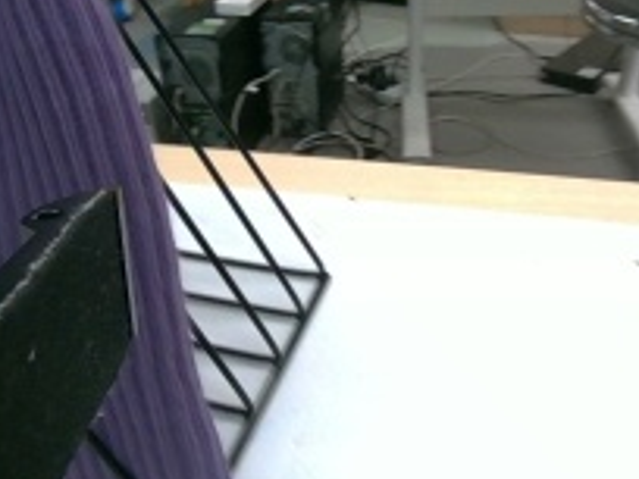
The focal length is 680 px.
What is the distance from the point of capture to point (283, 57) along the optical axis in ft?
5.845

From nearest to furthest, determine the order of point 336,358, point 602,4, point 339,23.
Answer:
1. point 336,358
2. point 602,4
3. point 339,23

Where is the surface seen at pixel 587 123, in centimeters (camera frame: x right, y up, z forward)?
(76.7, 33.2, 191.5)

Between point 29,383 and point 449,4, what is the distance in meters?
1.900

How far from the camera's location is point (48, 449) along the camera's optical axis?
0.079 m

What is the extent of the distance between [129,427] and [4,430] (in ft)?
0.510

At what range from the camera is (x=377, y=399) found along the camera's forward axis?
298 mm

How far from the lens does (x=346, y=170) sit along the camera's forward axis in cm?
49.6

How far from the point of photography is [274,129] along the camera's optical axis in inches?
74.24

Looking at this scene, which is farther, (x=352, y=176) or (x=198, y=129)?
(x=198, y=129)

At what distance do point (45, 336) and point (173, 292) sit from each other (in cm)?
12.2

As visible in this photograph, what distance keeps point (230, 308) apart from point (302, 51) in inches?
59.38

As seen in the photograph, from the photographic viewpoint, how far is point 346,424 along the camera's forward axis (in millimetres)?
288

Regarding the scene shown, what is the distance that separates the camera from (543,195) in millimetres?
453

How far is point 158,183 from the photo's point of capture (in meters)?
0.185

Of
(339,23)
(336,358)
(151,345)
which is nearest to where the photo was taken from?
(151,345)

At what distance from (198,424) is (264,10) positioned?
1.677m

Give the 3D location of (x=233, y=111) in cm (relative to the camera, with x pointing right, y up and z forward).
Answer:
(-21.7, 32.6, 170.7)

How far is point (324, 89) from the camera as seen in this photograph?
6.159 ft

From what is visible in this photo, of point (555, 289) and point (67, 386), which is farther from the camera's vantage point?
point (555, 289)

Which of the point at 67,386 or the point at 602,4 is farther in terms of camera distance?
the point at 602,4

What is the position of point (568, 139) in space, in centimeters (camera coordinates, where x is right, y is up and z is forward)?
(68.4, 27.6, 184.3)

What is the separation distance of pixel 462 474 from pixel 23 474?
0.725 feet
